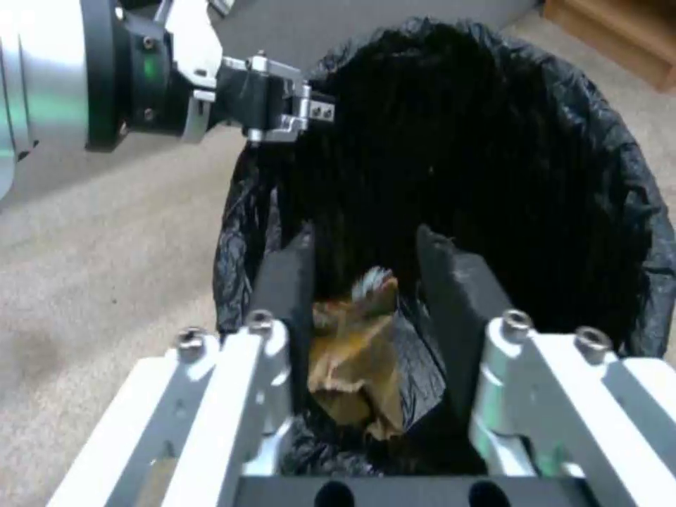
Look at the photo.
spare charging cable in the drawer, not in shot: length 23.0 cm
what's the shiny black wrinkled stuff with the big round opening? It's a black plastic bag lining a round bin.
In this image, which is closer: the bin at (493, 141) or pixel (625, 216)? pixel (625, 216)
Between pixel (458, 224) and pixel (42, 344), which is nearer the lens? pixel (458, 224)
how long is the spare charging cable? The spare charging cable is 23.0 cm long.
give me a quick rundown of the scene A gripper with two dark fingers points down into a bin with a black liner, and there's a crumpled brown wrapper between the fingers or just beyond them. Another silver and black robot arm part comes in from the upper left. The floor around is beige, with a bit of wooden furniture at the top right.
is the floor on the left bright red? No, it's beige.
